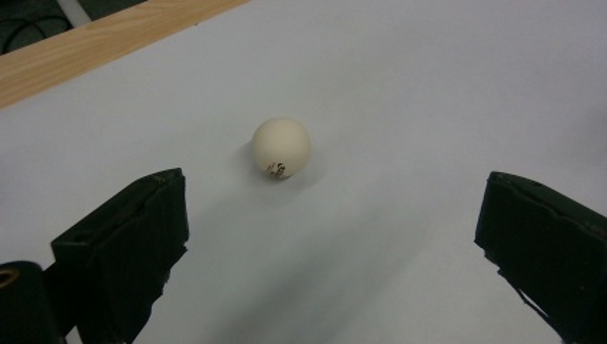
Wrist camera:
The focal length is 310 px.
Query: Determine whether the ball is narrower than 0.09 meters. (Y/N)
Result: Y
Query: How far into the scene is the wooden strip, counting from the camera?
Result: 0.312 meters
